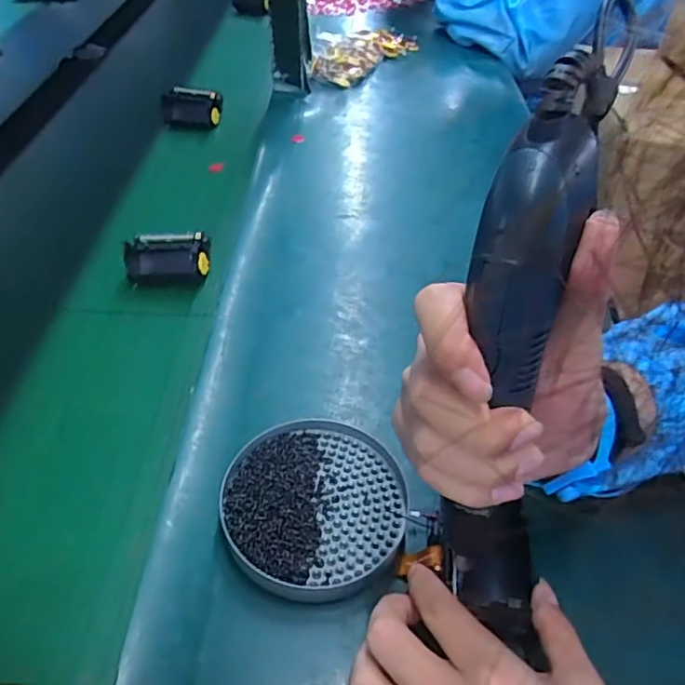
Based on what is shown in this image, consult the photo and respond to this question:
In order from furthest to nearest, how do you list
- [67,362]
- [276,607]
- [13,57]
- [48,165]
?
[13,57]
[48,165]
[67,362]
[276,607]

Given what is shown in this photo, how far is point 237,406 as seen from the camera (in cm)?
42.9

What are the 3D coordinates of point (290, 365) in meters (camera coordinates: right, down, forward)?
(-0.041, 0.018, 0.467)

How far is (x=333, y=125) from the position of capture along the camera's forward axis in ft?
2.55

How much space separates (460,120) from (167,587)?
27.87 inches

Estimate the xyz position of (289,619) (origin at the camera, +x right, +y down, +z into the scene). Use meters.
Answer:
(-0.029, 0.155, 0.330)

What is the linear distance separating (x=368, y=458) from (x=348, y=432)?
0.073ft

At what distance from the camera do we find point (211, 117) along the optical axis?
0.77 meters

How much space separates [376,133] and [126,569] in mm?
592

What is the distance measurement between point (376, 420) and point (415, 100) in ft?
1.92

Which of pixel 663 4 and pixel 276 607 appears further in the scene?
pixel 663 4

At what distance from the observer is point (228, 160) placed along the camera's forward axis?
2.384 ft

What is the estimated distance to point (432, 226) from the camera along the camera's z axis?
62.6cm

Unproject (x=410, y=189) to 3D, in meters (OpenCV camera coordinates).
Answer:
(0.078, -0.175, 0.674)

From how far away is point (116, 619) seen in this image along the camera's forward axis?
335mm

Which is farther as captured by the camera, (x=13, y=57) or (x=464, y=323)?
(x=13, y=57)

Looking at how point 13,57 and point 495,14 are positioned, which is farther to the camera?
point 13,57

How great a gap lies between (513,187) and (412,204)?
0.44 m

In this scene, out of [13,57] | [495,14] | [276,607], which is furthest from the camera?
[13,57]

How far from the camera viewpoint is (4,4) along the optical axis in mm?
1193

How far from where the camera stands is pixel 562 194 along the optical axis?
212 mm

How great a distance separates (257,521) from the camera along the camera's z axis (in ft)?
1.15

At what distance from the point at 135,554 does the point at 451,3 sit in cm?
101.2
